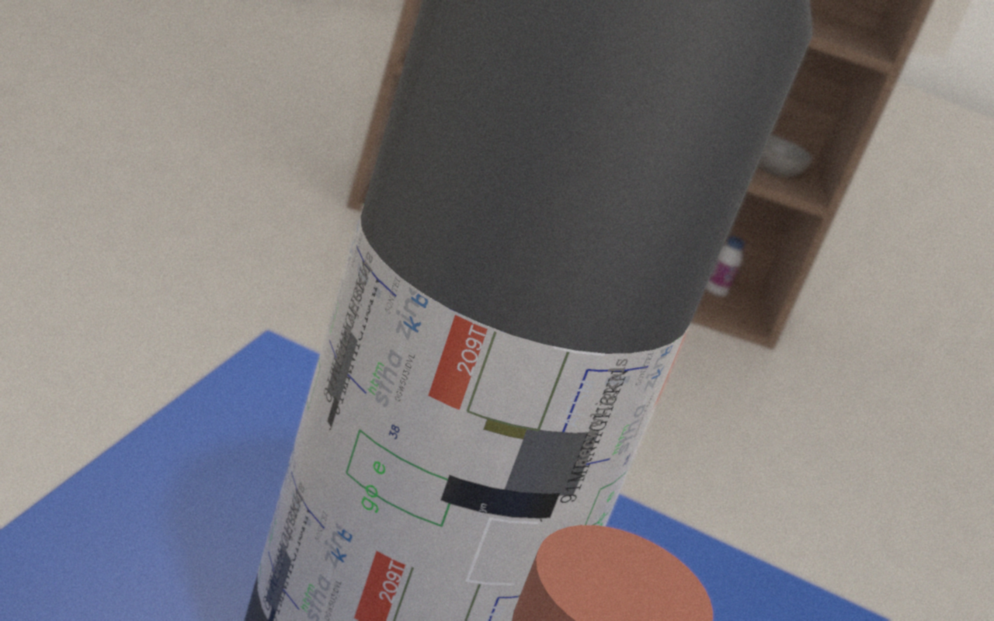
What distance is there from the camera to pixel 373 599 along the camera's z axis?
0.348 metres

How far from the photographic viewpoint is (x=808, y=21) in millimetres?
306

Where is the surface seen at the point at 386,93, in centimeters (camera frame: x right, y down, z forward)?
(-18.1, -35.5, 225.3)

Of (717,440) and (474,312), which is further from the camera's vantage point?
(717,440)

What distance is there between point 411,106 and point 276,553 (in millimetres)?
133

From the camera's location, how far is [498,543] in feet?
1.107

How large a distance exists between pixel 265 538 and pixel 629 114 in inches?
9.55

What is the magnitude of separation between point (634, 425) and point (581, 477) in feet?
0.062

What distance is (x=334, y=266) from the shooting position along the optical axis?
214.2cm

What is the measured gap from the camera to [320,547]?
35.3cm

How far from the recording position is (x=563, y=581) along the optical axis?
21.7 cm

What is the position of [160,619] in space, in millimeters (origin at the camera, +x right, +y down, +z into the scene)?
(-103, 94, 420)

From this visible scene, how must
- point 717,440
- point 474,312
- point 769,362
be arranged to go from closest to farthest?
point 474,312 < point 717,440 < point 769,362

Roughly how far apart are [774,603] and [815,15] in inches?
75.20

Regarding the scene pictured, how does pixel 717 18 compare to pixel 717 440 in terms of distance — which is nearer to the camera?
pixel 717 18

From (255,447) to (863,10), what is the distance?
2026 mm

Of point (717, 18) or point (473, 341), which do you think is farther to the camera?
point (473, 341)

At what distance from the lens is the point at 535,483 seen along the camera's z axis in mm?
331

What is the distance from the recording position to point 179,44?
2793 mm

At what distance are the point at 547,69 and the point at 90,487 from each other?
0.257 m

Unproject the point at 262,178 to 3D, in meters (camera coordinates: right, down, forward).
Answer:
(-0.401, -0.226, 2.348)

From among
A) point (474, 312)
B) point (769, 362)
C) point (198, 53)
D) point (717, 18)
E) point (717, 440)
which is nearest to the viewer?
point (717, 18)

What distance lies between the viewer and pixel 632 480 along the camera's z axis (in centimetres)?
185.9
